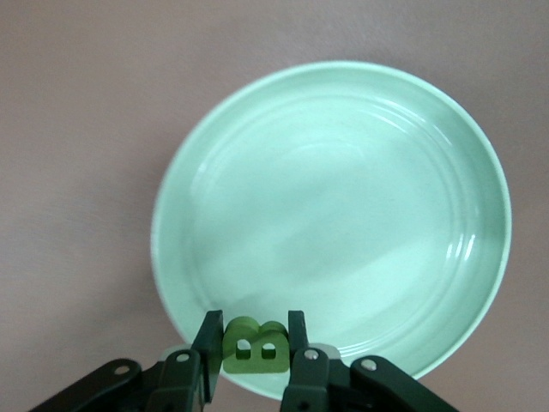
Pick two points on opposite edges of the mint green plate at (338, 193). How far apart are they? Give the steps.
True size ≈ 19.2 cm
Edge pixels: (163, 182), (510, 239)
Apparent size = sqrt((510 - 163)^2 + (239 - 182)^2) = 352 px
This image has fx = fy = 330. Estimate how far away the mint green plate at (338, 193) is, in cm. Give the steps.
Distance from the camera = focal length * true size / apparent size = 330 * 19.2 / 352 = 18.0 cm
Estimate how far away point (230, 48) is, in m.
0.182
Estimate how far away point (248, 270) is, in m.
0.205
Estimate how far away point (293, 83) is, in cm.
16.9
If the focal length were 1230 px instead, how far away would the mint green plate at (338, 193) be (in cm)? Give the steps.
Distance from the camera = focal length * true size / apparent size = 1230 * 19.2 / 352 = 67.1 cm
